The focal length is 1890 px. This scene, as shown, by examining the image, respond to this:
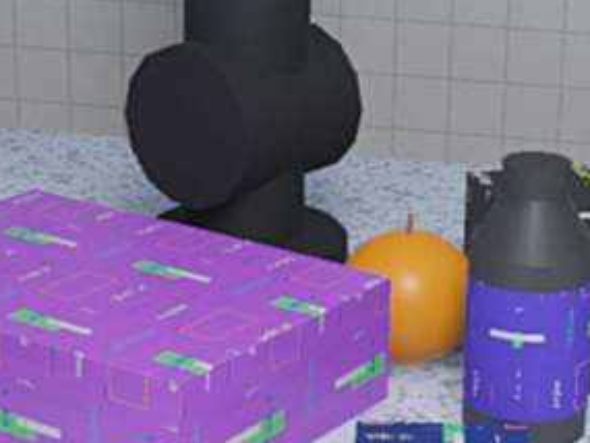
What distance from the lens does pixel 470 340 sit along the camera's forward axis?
0.810 meters

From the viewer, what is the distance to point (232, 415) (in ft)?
2.503

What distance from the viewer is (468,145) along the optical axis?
55.64 inches

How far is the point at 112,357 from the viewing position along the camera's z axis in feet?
2.471

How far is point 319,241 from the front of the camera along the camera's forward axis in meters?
0.963

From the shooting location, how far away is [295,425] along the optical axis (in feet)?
2.631

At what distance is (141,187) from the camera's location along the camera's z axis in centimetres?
116.1

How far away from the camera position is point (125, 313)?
798 mm

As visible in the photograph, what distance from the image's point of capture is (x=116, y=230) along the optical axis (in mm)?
898

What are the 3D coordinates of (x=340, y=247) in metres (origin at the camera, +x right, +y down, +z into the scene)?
(0.023, 0.013, 0.965)
